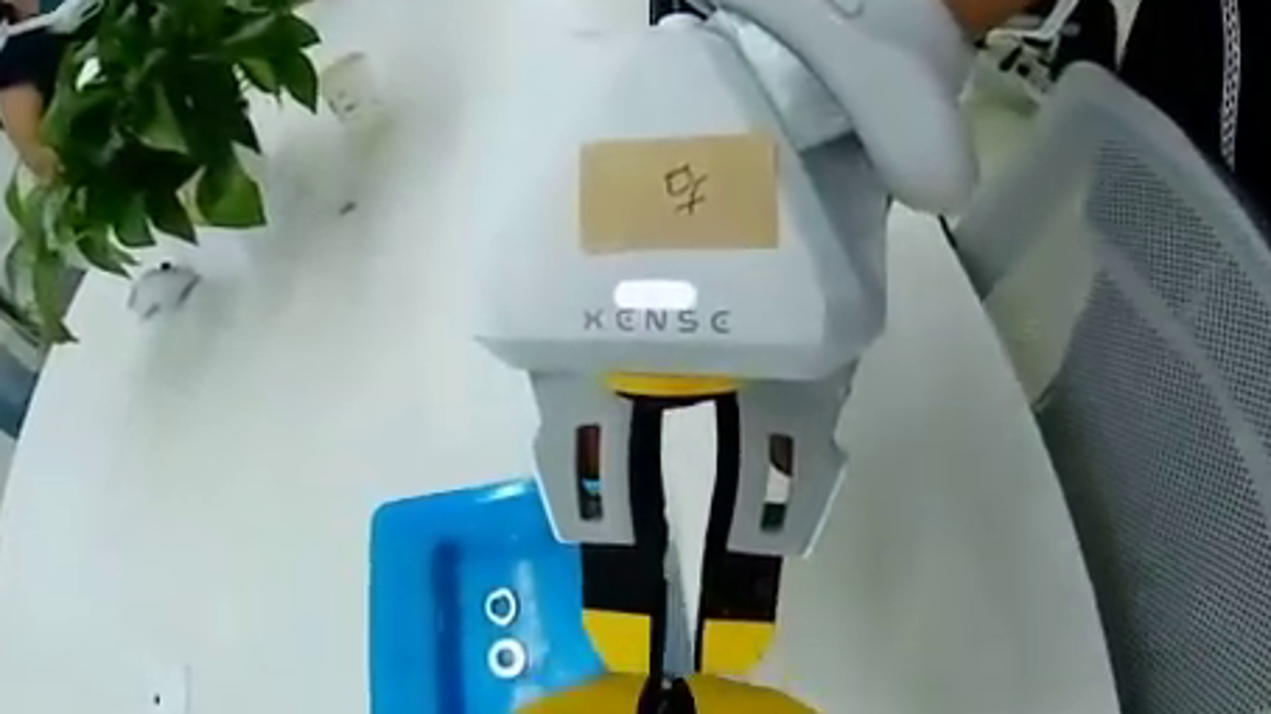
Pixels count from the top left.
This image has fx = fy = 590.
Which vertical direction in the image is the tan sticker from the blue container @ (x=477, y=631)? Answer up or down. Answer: Up
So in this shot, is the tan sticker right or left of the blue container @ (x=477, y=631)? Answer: Right
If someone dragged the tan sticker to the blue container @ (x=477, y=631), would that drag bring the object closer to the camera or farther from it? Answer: Farther
